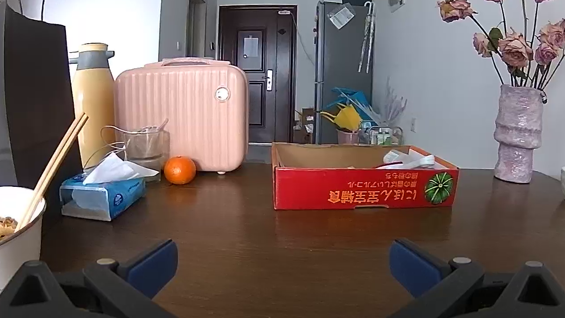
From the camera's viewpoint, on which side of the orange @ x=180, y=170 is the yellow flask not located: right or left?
right
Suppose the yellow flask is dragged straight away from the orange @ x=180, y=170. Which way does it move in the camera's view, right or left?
left
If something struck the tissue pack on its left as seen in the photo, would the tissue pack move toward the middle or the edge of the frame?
the middle
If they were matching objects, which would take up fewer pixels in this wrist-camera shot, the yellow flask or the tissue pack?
the yellow flask
